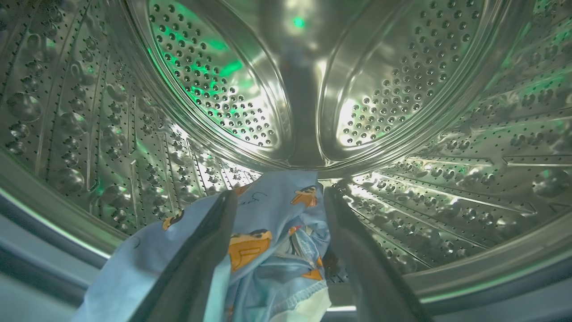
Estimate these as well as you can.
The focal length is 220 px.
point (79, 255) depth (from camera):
0.14 meters.
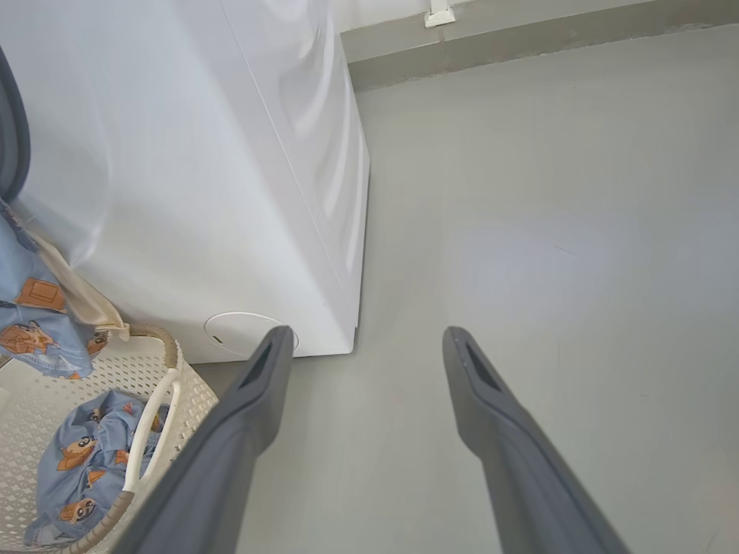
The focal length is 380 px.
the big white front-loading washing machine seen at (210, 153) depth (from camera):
0.25 meters.
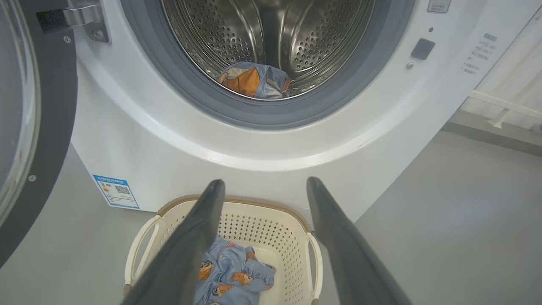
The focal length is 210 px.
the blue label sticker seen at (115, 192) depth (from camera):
0.43 meters.
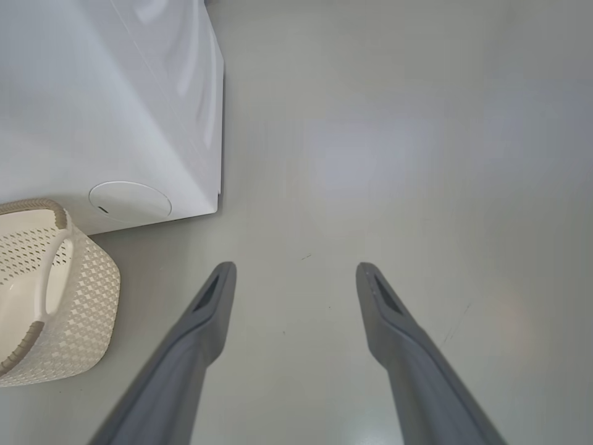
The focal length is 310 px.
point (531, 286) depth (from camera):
0.37 meters.
